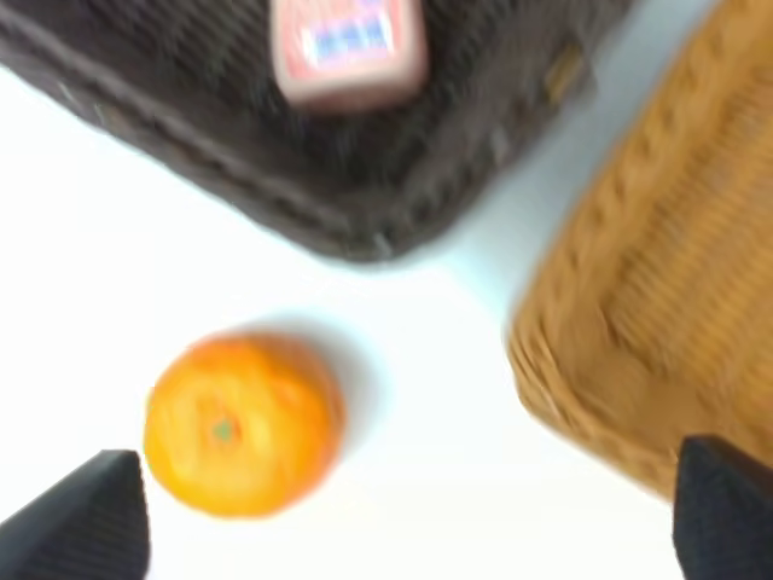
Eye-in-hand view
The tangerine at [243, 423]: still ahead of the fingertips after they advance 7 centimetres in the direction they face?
Yes.
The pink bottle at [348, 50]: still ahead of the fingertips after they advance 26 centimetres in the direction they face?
No.
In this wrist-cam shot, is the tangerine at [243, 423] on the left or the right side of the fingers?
Left.
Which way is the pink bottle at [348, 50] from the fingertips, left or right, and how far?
1.6 centimetres to the left.
